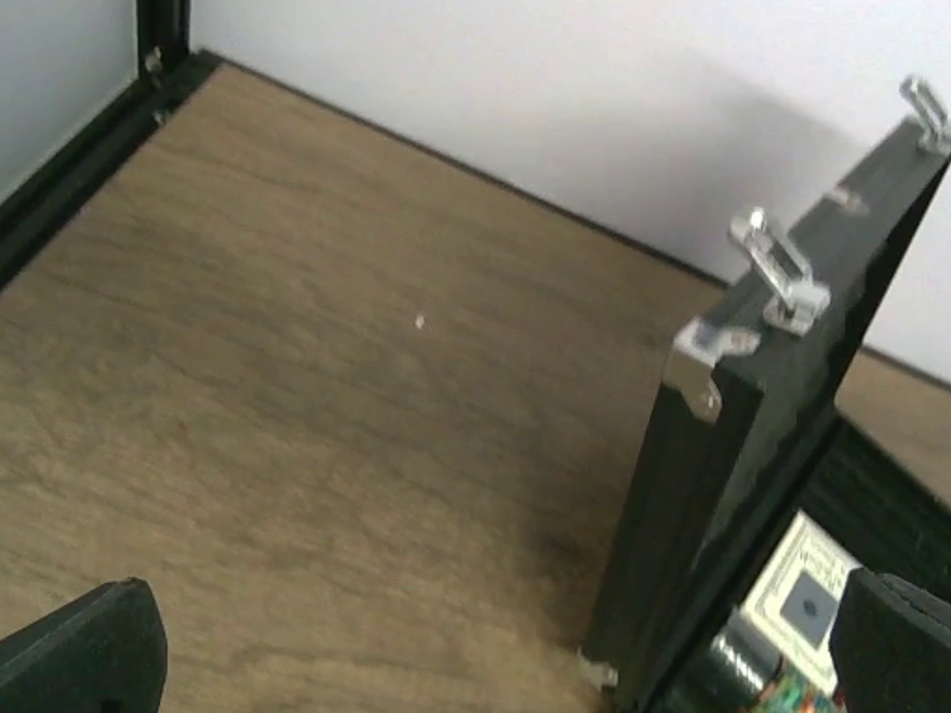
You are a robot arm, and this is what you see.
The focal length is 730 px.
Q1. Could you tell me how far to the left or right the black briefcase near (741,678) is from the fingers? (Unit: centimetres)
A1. Right by 12.5 cm

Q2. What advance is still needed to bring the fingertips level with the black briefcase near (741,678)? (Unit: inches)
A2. 7.6 in

